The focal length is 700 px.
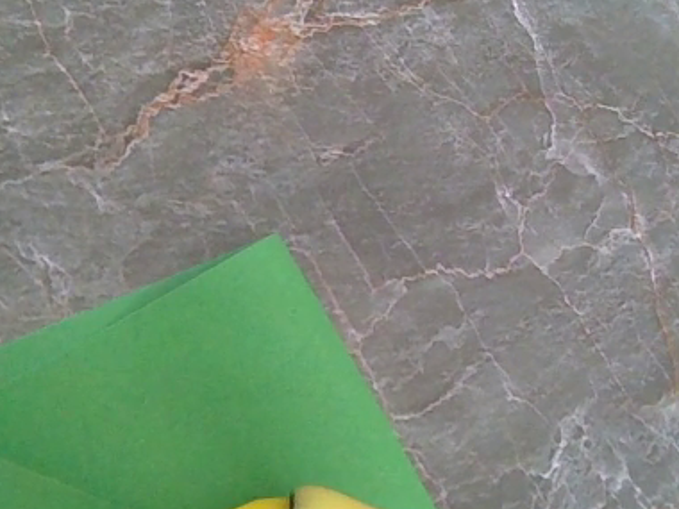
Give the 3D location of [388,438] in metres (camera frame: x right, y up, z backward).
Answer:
(0.007, -0.028, -0.106)

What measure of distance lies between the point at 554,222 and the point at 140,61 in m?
0.08

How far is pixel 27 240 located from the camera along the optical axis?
0.296 ft

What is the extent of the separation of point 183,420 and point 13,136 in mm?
45

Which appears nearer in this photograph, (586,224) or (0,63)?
(0,63)

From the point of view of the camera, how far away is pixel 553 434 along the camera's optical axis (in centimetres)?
12.3

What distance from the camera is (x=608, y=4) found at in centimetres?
16.5

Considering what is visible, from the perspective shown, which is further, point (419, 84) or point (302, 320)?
point (419, 84)

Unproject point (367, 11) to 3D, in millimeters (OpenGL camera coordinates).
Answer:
(5, 44, -129)

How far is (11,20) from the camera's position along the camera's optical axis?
0.10 m

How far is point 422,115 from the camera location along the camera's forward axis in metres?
0.13

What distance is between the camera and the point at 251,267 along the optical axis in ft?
0.33

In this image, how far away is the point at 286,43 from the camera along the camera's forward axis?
11.9 cm

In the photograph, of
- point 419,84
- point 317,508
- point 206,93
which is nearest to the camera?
point 317,508

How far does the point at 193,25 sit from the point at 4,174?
0.04 metres

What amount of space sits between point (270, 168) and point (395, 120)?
0.090ft

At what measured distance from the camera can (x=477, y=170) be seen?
13.1 cm

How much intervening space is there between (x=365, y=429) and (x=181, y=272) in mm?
36

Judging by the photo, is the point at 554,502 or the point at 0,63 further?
the point at 554,502

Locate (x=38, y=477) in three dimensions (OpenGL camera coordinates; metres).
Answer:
(-0.036, -0.026, -0.080)

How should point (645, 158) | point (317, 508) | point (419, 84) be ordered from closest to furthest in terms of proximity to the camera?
point (317, 508) → point (419, 84) → point (645, 158)

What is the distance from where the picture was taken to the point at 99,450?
0.277 feet

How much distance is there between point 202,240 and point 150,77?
26 mm
